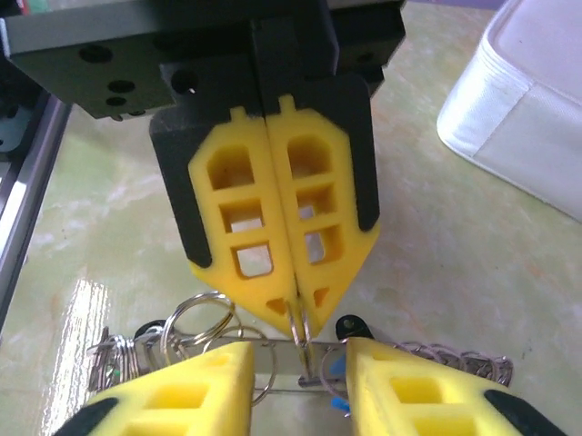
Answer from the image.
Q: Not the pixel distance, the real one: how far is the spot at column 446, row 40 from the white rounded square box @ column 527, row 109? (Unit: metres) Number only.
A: 0.246
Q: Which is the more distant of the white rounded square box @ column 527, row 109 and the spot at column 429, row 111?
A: spot at column 429, row 111
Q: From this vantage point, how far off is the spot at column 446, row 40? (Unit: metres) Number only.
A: 0.475
